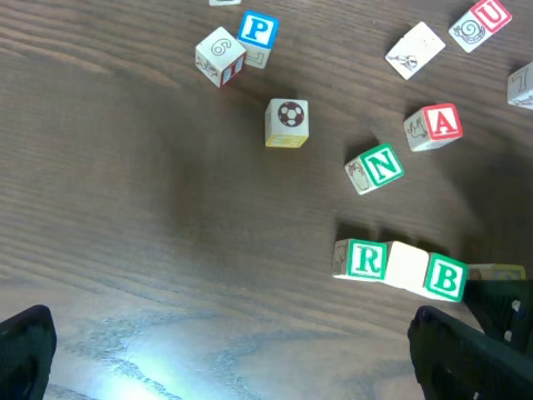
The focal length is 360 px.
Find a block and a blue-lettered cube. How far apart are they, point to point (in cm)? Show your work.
Block: pixel (220, 51), depth ≈ 28.9 cm
Blue-lettered cube: pixel (260, 26), depth ≈ 29.6 cm
Offset across the image ≈ 4.1 cm
Depth offset = 29.6 − 28.9 = 0.7 cm
Straight-line distance = √(offset across the image² + depth offset²) = √(4.1² + 0.7²) = 4.2 cm
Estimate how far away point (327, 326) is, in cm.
28.6
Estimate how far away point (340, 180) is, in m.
0.309
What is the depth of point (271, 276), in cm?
29.0
